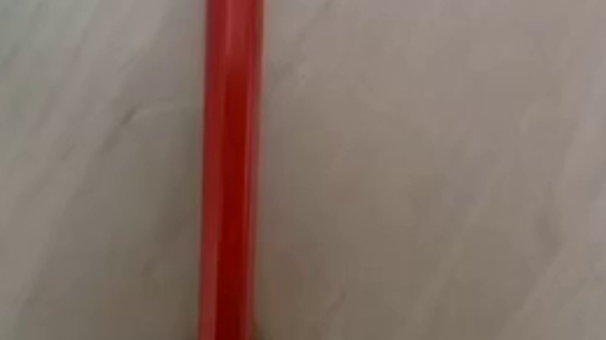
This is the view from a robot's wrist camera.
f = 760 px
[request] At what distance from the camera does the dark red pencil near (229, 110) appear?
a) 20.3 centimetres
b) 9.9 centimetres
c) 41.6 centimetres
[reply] b
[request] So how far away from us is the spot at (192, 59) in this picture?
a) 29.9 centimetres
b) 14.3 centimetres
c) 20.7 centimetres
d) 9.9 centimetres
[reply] d
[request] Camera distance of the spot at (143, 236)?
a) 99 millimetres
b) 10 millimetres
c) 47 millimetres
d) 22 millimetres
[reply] a
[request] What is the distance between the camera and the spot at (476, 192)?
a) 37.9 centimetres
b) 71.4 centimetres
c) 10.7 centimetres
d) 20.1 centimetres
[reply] c
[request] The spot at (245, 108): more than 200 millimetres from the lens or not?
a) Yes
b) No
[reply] b
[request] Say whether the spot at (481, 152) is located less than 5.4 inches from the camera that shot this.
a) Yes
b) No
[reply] a
